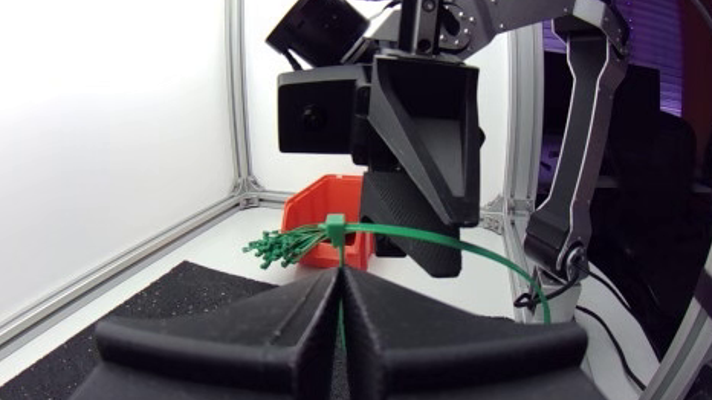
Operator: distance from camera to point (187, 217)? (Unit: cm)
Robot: 77.3 centimetres
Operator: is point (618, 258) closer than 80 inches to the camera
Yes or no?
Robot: yes
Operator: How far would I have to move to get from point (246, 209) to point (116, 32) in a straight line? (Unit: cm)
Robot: 57.8 centimetres
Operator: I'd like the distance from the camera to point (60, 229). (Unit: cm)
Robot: 44.7 centimetres
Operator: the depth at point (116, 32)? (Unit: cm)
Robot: 50.3 centimetres
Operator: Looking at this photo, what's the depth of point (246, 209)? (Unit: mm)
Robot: 929 millimetres
